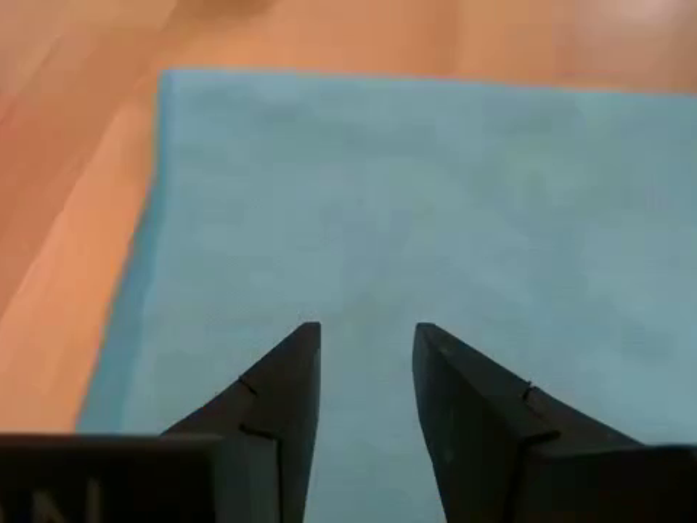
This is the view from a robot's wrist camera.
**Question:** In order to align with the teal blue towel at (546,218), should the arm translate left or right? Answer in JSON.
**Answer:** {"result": "right"}

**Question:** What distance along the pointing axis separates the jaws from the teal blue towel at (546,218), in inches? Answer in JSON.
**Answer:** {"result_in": 3.0}

